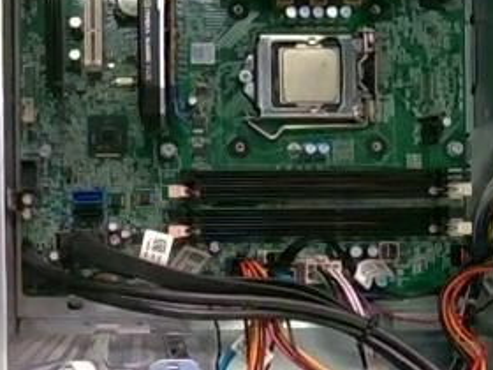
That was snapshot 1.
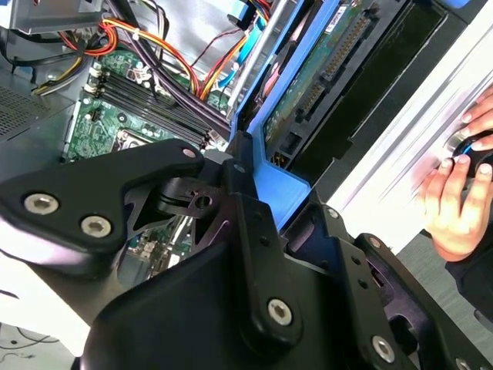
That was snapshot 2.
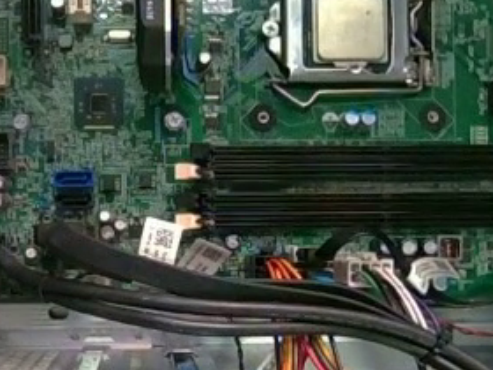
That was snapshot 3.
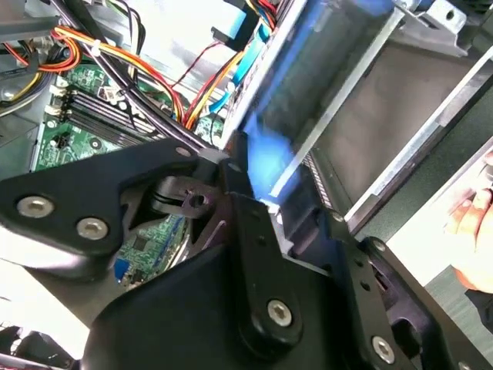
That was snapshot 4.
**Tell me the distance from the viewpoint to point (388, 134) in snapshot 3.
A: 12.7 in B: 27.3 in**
A

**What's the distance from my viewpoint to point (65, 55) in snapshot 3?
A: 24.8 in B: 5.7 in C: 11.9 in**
C

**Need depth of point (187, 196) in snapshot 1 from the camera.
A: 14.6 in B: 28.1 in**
A

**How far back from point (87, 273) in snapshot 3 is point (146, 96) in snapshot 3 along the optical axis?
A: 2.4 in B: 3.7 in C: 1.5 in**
A

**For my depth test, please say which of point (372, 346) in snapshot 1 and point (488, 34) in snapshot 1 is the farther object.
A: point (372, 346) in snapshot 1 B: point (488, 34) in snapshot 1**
B

